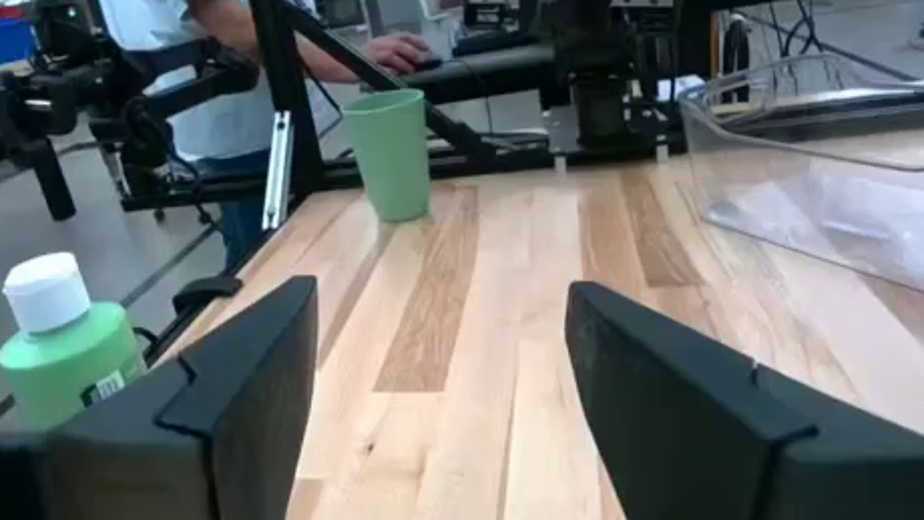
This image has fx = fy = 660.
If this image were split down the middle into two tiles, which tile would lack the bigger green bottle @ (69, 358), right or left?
right
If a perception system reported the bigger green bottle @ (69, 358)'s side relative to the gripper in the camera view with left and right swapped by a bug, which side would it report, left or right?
right
